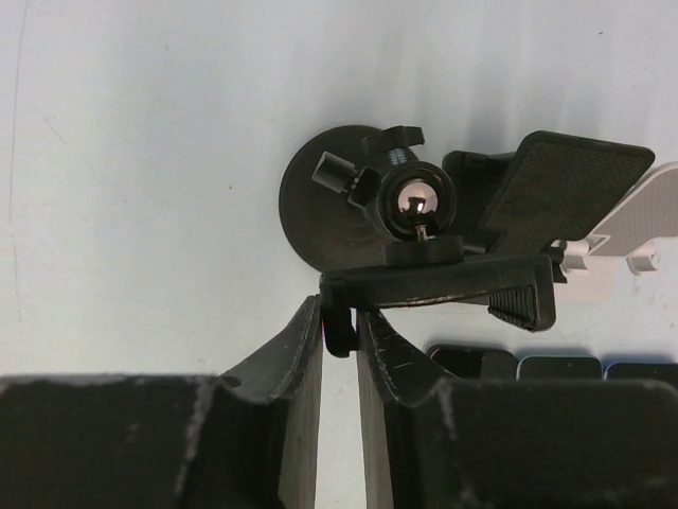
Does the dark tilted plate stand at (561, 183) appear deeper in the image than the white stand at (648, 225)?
no
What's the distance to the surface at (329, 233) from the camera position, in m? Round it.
~0.30 m
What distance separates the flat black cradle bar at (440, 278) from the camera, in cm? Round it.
~14 cm
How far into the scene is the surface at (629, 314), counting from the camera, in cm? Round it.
~33 cm
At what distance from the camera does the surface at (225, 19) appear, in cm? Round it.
~30 cm
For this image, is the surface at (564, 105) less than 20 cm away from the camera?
no
